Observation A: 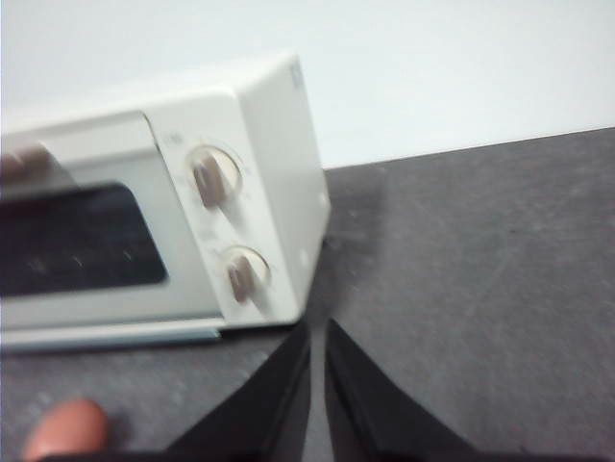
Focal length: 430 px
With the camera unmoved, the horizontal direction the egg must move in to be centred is right.
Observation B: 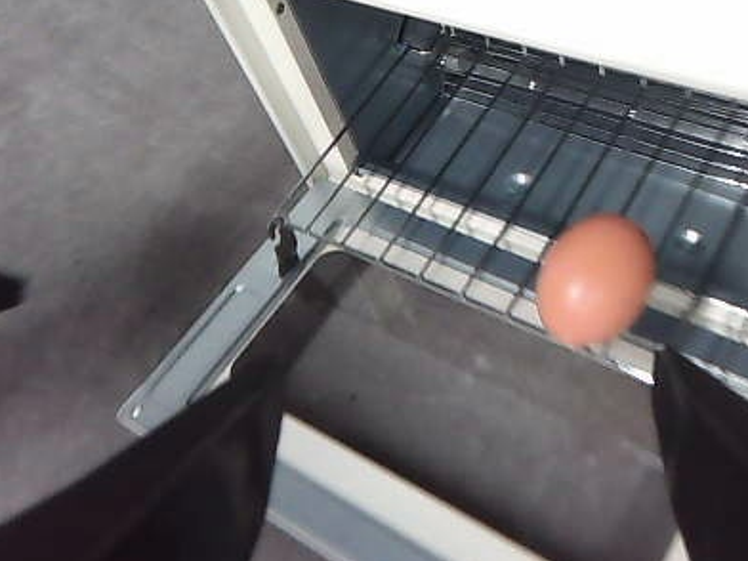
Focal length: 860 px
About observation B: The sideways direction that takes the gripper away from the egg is left.
